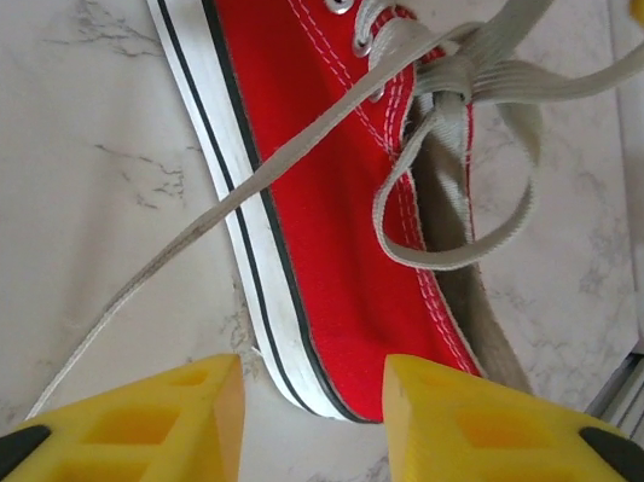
**Order the red sneaker at pixel (323, 221) and point (144, 414) by distance to the camera: which is closest?
1) point (144, 414)
2) the red sneaker at pixel (323, 221)**
1

**From the camera's point of view, which is nearer: point (148, 201) or point (40, 286)?
1) point (148, 201)
2) point (40, 286)**
2

**i need the depth for point (523, 280)
1) 32.1 centimetres
2) 70.5 centimetres**
1

**how far away is point (451, 224) from the camera in this shot
1) 31.5 centimetres
2) 14.3 centimetres**
2

